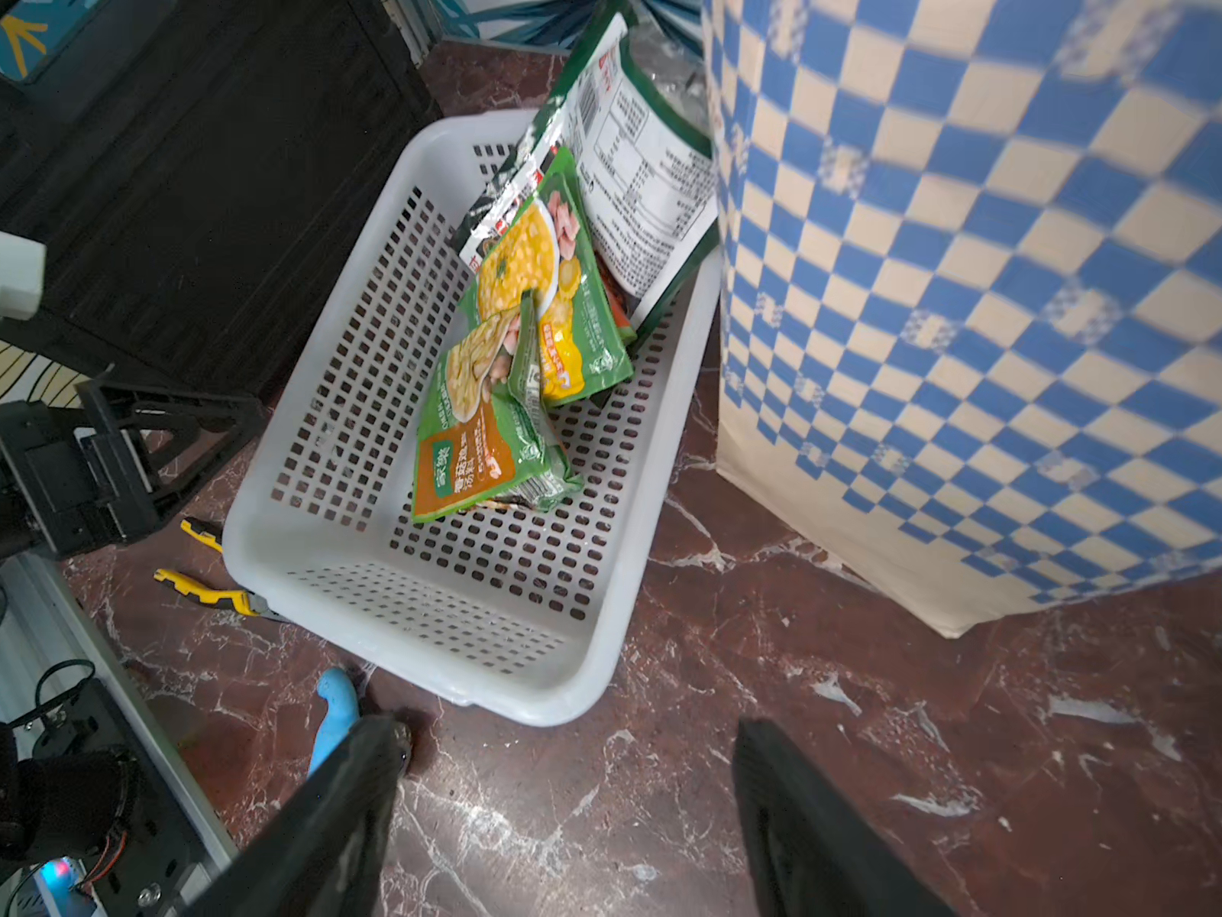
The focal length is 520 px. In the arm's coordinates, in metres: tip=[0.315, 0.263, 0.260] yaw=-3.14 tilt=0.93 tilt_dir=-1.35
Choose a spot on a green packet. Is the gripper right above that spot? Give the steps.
Green packet: at (489, 453)
Where the gripper would land: (679, 719)
Gap right in the picture: about -0.101 m
Gap up in the picture: about 0.142 m
Picture right, in the arm's axes = (cos(yaw), sin(yaw)) = (cos(-3.14), sin(-3.14)) = (-1.000, -0.002)
Picture up, in the arm's axes = (-sin(yaw), cos(yaw)) = (0.002, -1.000)
Move = gap right * picture right + gap up * picture up = -0.101 * (-1.000, -0.002) + 0.142 * (0.002, -1.000) = (0.101, -0.142) m
New position = tip + move = (0.315, 0.263) + (0.101, -0.142) = (0.416, 0.121) m
Length of the move = sqrt(0.101^2 + (-0.142)^2) = 0.174 m
Lined up (within 0.02 m)? 0.174 >= 0.02, so no
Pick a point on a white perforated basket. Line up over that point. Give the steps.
White perforated basket: at (489, 603)
Where the gripper would land: (679, 719)
Gap right in the picture: about -0.123 m
Gap up in the picture: about 0.066 m
Picture right, in the arm's axes = (cos(yaw), sin(yaw)) = (cos(-3.14), sin(-3.14)) = (-1.000, -0.002)
Picture up, in the arm's axes = (-sin(yaw), cos(yaw)) = (0.002, -1.000)
Move = gap right * picture right + gap up * picture up = -0.123 * (-1.000, -0.002) + 0.066 * (0.002, -1.000) = (0.123, -0.066) m
New position = tip + move = (0.315, 0.263) + (0.123, -0.066) = (0.438, 0.197) m
Length of the move = sqrt(0.123^2 + (-0.066)^2) = 0.140 m
Lined up before moving (within 0.02 m)? 0.140 >= 0.02, so no
